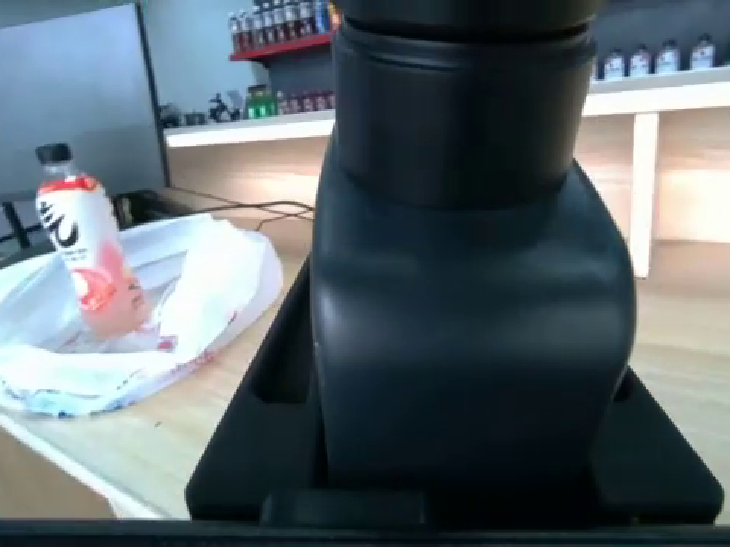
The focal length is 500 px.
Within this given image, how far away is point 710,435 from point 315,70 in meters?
2.398

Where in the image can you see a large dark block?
(460,289)

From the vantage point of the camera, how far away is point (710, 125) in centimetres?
45.1

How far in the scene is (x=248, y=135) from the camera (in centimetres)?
67.7

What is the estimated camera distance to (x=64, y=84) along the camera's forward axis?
762 mm

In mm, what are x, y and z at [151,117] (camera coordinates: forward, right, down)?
(740, -314, -230)

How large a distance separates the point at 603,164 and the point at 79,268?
0.545 meters

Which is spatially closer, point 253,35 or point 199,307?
point 199,307

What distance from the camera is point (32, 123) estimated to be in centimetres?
79.4

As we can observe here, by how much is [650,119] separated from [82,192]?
1.676 feet

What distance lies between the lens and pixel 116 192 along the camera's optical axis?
78.4 centimetres

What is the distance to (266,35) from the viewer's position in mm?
2318

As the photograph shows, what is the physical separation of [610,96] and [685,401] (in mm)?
264

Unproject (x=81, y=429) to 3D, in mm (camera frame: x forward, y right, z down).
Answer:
(415, -233, 128)

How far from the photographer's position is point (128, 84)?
732 millimetres

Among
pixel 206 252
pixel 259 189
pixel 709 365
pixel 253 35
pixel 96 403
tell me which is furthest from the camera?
pixel 253 35

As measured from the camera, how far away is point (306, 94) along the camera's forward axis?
7.897ft

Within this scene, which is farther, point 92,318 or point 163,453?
point 92,318

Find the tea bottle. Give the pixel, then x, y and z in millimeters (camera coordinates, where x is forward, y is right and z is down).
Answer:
(85, 249), at (480, -265, -23)
